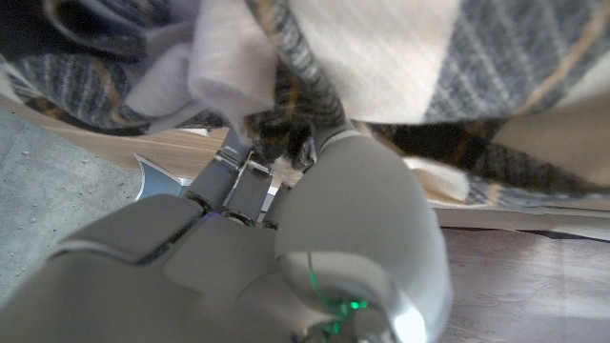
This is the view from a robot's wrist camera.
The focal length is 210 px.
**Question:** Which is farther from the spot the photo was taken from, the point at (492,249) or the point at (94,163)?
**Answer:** That's the point at (94,163).

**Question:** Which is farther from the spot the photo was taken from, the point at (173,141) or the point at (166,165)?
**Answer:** That's the point at (166,165).

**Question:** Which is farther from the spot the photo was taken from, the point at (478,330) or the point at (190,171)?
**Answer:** That's the point at (190,171).

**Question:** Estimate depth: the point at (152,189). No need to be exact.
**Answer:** 40 cm from the camera.

